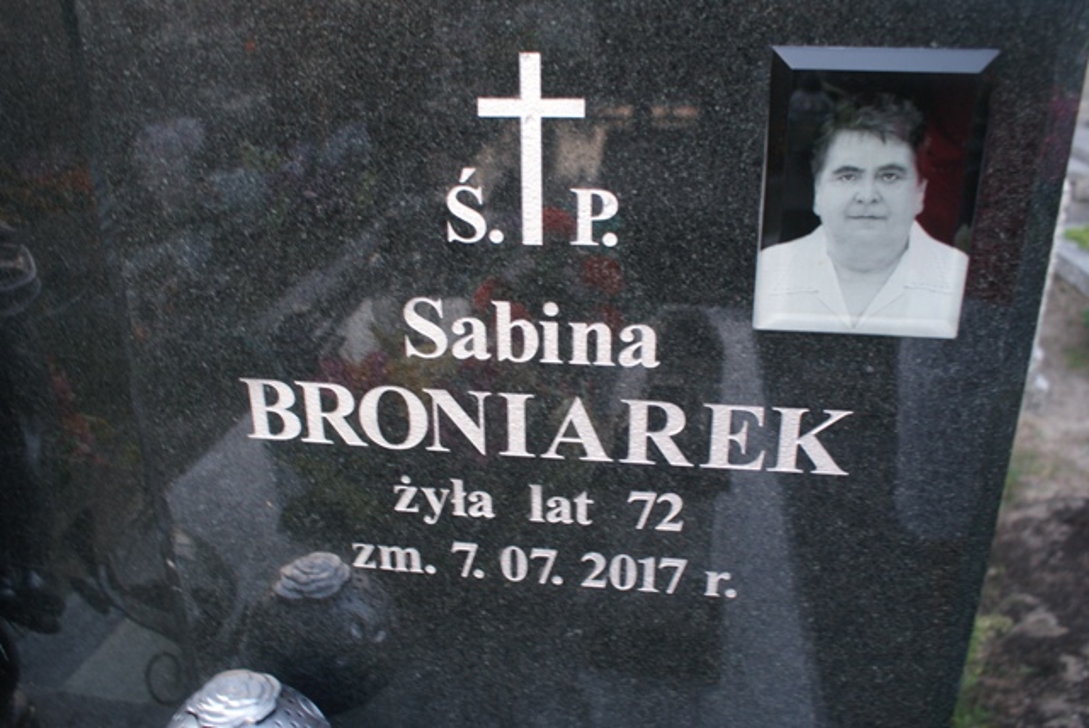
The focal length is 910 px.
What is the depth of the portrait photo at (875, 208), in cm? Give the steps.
Endpoints: (875, 47), (875, 336)
Actual size ≈ 18.2 cm
Size in pixels = 336 - 47 = 289 px
Distance = focal length × actual size / size in pixels = 910 × 18.2 / 289 = 57.3 cm
